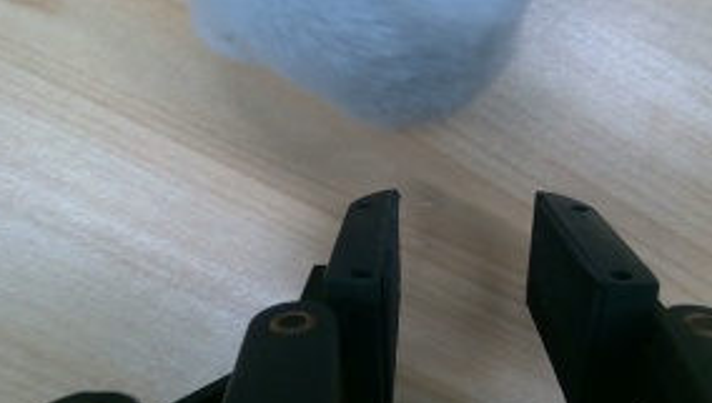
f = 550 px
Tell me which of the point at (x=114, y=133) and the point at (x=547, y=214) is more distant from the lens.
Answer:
point at (x=114, y=133)
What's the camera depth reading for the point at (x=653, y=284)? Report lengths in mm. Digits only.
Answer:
66
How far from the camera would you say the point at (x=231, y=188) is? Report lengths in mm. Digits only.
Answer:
116
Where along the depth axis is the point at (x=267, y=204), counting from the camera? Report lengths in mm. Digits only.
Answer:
116
